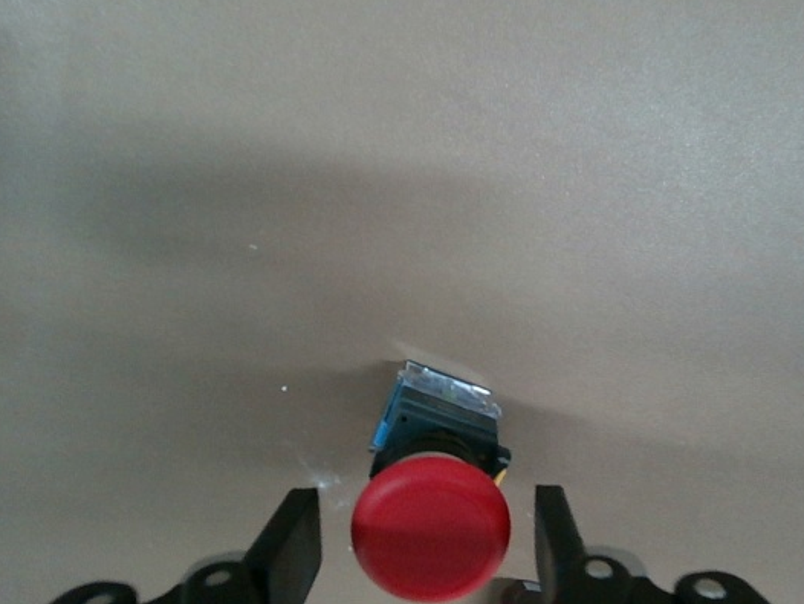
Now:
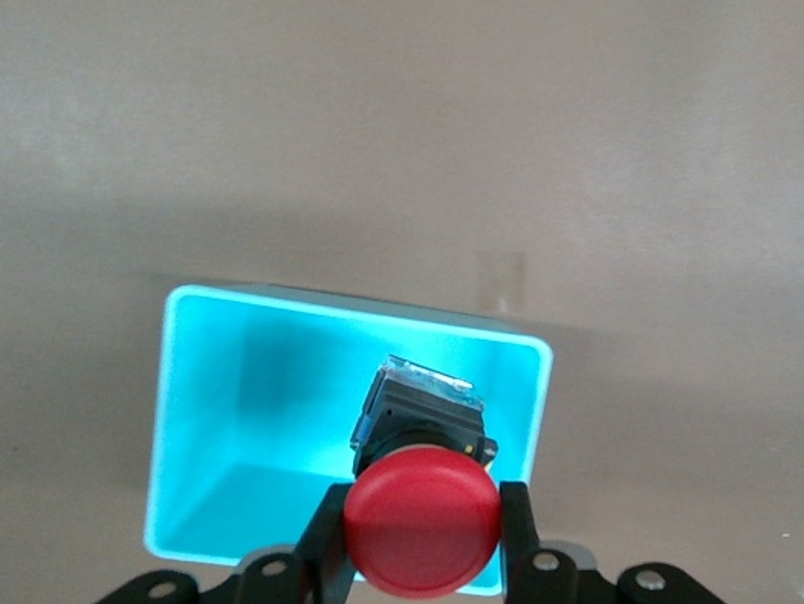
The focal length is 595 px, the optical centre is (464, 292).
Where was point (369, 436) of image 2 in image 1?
moved
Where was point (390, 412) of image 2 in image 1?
moved
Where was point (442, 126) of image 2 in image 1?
out of view
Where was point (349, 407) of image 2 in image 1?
out of view
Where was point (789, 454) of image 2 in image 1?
[278, 252]
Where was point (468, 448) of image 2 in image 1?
moved
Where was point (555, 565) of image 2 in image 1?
on the gripper
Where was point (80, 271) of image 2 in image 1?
out of view
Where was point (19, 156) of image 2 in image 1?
out of view
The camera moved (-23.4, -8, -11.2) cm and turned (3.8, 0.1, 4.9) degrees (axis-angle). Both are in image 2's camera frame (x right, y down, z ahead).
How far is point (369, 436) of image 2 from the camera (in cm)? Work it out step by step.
In image 1: it moved, so can't triangulate
Depth ≈ 17.3 cm
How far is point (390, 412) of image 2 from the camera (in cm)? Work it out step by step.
In image 1: it moved, so can't triangulate
Depth ≈ 17.6 cm
